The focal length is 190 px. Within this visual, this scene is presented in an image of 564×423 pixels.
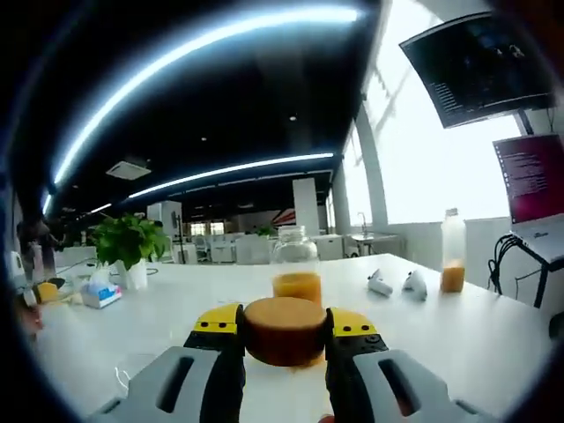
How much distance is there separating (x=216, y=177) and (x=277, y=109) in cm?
277.5

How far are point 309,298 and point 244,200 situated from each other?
16.375 feet

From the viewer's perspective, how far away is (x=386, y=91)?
1.429 metres

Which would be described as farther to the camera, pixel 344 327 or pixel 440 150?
pixel 440 150

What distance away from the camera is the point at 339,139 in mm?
3773

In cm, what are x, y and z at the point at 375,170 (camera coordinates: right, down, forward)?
(113.2, -62.0, 223.2)

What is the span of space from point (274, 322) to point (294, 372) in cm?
20.7

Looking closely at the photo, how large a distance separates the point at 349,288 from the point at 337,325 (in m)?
0.510

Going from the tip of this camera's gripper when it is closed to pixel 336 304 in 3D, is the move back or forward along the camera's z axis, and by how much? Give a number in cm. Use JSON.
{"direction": "forward", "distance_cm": 30.3}

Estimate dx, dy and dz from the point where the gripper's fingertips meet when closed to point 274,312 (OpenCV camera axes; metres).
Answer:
(-0.020, -0.003, -0.034)

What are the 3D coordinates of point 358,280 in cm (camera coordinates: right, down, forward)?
(23.8, 22.1, 59.6)

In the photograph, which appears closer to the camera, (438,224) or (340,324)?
(340,324)

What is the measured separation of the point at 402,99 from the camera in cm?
119.4

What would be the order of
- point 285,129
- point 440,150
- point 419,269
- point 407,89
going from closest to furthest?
point 419,269 → point 440,150 → point 407,89 → point 285,129

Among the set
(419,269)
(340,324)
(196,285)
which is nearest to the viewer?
(340,324)

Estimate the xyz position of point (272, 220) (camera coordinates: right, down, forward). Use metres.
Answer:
(-0.456, 0.088, 4.941)

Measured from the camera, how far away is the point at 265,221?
4.939 metres

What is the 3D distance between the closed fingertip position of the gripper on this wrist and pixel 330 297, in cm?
40.8

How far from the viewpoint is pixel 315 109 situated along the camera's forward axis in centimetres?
281.7

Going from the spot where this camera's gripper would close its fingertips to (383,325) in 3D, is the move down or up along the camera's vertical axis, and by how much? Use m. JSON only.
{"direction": "down", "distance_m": 0.155}

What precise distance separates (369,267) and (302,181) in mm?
4274

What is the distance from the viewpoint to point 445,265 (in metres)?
0.341

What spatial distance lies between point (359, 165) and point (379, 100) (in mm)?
1480

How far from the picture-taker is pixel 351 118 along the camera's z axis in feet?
9.817

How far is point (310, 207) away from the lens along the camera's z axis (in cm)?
479.6

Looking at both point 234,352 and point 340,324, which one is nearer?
point 234,352

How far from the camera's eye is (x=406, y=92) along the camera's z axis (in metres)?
1.080
